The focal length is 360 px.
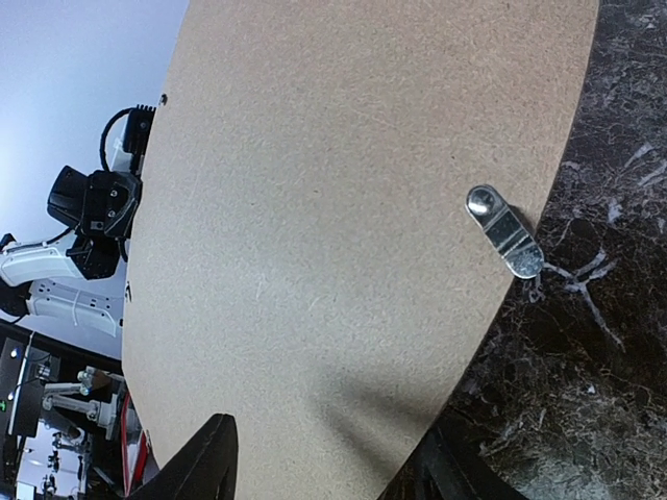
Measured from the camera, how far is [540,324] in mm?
177

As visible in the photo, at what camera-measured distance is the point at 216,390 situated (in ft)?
0.556

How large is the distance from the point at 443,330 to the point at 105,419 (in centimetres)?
157.7

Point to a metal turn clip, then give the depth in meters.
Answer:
(504,231), 0.070 meters

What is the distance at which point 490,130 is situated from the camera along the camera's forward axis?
0.076m

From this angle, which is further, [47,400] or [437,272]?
[47,400]

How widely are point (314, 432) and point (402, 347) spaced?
0.166ft

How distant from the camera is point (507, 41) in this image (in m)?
0.071

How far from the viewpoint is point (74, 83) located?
0.581 m

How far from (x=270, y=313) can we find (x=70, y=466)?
4.477 metres

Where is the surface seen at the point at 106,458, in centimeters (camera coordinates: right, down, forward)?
(-213.6, 204.8, 264.8)

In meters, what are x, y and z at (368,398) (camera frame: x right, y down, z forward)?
(0.013, 0.043, 0.098)

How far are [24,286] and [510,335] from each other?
695mm

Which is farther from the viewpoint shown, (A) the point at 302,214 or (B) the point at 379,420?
(A) the point at 302,214

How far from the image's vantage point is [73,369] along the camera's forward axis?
3.622 ft

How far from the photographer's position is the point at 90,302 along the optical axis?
54.0cm

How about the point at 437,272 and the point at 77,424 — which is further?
the point at 77,424

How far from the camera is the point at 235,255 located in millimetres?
159
